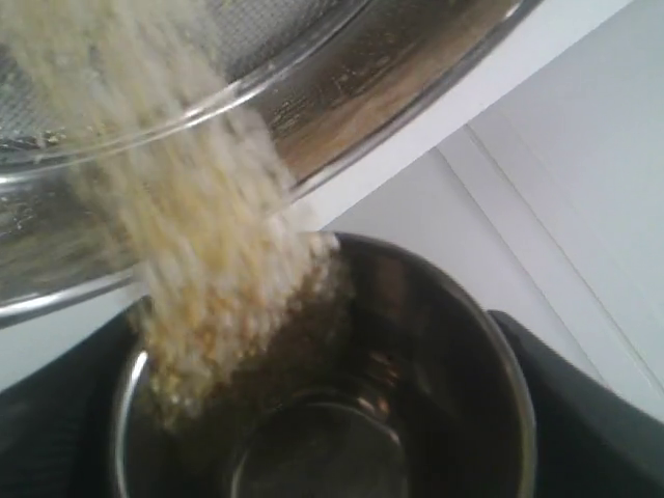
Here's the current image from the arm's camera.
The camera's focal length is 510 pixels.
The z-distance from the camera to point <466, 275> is 94.0 cm.
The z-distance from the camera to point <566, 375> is 8.1 cm.
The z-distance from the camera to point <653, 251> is 84.5 cm.
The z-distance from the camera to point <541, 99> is 91.7 cm.
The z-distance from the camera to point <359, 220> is 101.0 cm.
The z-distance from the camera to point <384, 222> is 99.5 cm.
